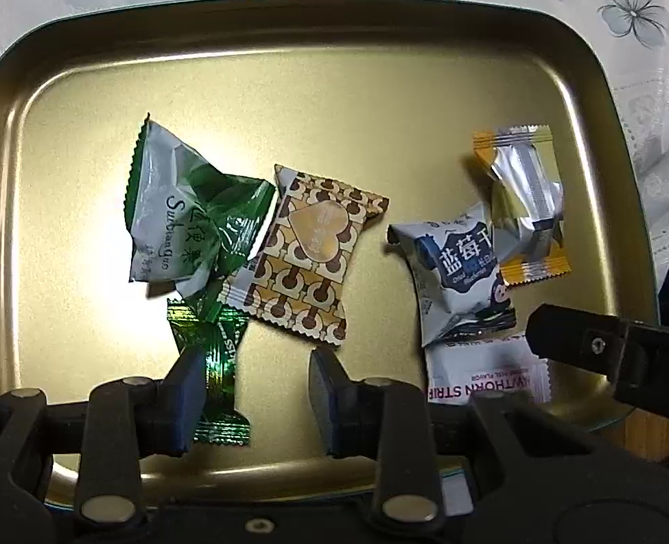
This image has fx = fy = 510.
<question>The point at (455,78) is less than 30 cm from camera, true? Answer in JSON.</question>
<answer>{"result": true}</answer>
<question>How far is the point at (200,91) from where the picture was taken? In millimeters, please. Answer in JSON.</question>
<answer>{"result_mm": 223}</answer>
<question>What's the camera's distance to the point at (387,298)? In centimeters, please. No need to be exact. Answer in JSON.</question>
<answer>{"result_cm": 23}</answer>
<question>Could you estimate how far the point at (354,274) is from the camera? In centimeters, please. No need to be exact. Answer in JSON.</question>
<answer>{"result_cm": 23}</answer>
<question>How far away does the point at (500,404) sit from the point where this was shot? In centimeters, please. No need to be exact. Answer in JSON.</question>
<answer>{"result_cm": 10}</answer>
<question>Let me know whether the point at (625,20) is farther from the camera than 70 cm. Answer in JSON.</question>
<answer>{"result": false}</answer>
